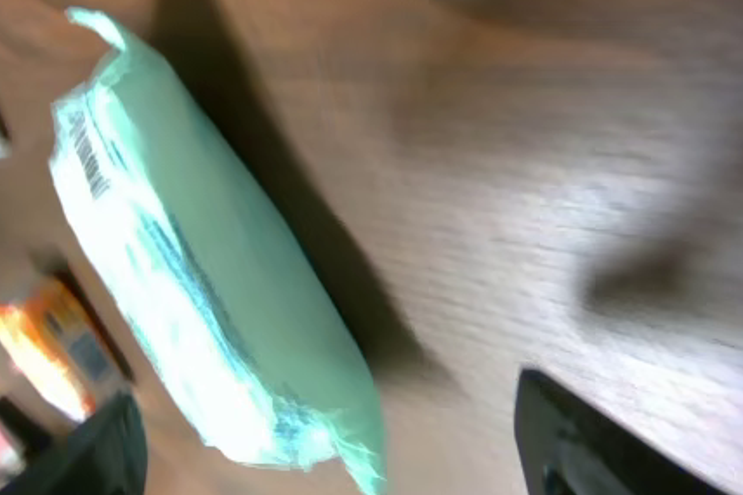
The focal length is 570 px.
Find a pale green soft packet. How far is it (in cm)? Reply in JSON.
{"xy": [188, 244], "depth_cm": 11.7}
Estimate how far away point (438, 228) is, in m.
0.113
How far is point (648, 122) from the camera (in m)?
0.079
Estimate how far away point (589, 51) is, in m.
0.079
